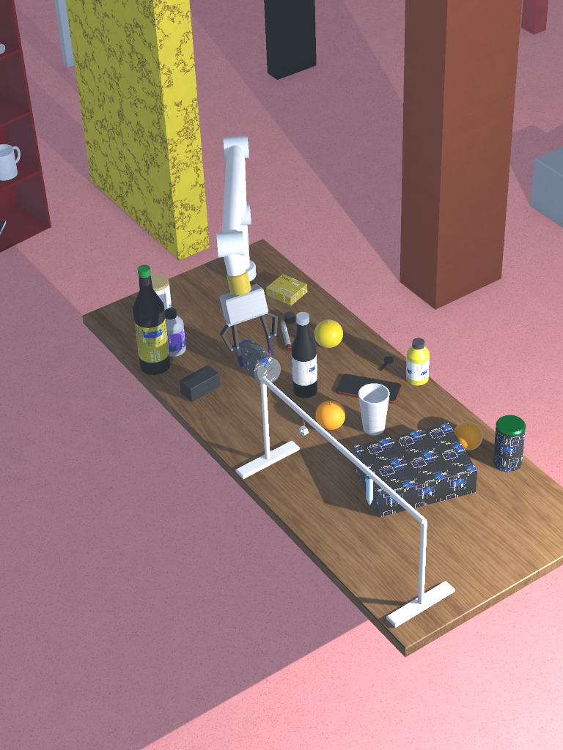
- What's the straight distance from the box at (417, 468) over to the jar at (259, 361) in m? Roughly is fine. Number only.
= 0.4
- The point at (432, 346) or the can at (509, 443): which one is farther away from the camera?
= point at (432, 346)
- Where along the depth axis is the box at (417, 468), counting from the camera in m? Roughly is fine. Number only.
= 3.3
